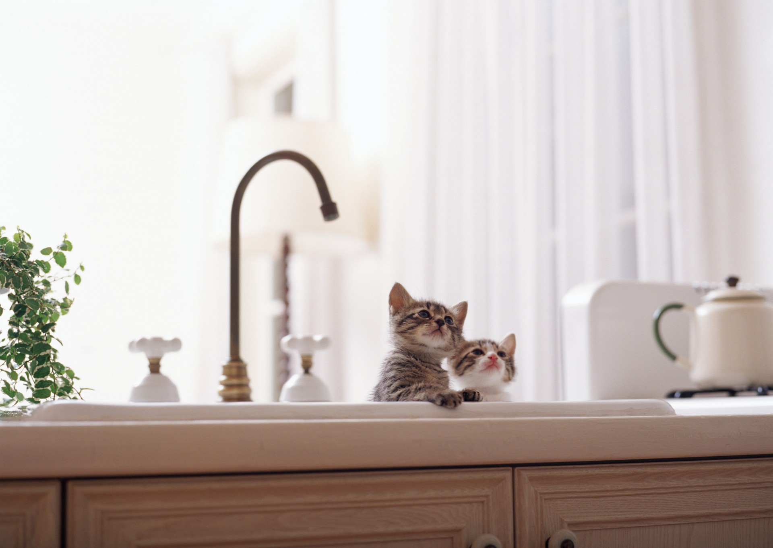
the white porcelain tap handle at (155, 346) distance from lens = 1.43 m
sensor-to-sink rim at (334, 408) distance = 1.14 m
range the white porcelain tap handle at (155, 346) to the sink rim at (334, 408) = 0.38 m
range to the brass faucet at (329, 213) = 1.64 m
